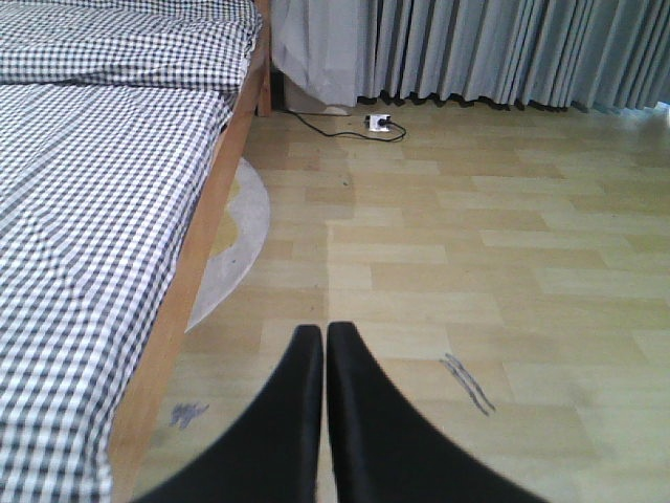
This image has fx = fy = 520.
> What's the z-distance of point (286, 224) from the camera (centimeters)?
From where the picture was taken, point (286, 224) is about 177 cm away.
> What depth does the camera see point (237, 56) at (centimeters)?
The camera's distance to point (237, 56) comes out to 150 cm.
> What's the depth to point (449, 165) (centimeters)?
The depth at point (449, 165) is 219 cm.
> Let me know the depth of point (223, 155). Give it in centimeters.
The range from the camera to point (223, 155) is 137 cm.
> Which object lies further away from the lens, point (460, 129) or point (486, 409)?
Comparing point (460, 129) with point (486, 409), the object at greater depth is point (460, 129).
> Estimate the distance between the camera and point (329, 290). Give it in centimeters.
From the viewpoint of this photo, point (329, 290) is 150 cm away.
